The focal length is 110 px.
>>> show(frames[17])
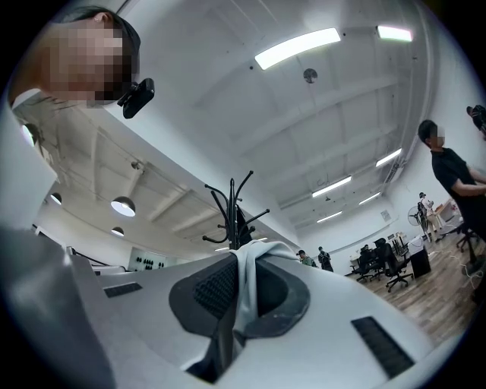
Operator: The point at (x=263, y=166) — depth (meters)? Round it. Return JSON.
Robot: {"answer_m": 3.1}
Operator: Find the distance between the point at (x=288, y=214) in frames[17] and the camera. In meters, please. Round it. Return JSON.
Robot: {"answer_m": 4.7}
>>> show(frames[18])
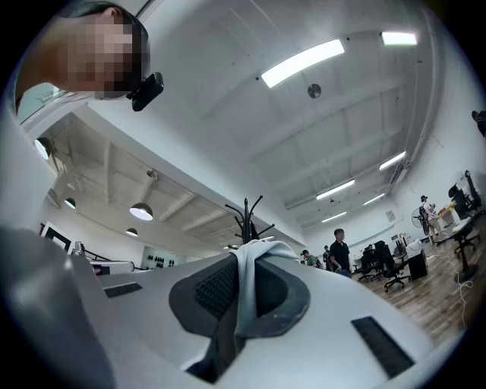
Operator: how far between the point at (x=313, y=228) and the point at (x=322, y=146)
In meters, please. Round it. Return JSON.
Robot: {"answer_m": 4.4}
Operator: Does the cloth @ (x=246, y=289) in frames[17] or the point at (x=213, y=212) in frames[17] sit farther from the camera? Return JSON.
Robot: {"answer": "point at (x=213, y=212) in frames[17]"}
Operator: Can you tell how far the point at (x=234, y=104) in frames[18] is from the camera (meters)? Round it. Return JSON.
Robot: {"answer_m": 1.9}
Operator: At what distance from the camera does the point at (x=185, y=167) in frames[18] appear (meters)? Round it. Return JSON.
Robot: {"answer_m": 1.2}
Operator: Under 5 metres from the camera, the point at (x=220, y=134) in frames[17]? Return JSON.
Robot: {"answer": true}
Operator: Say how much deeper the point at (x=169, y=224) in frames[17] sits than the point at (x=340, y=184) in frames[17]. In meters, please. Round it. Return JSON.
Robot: {"answer_m": 2.6}
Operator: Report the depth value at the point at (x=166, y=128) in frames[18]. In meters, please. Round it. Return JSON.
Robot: {"answer_m": 1.2}
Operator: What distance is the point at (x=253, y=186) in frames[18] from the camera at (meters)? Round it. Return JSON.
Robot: {"answer_m": 2.6}
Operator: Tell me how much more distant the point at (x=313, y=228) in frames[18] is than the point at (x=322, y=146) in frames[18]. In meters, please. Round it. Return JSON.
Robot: {"answer_m": 2.7}
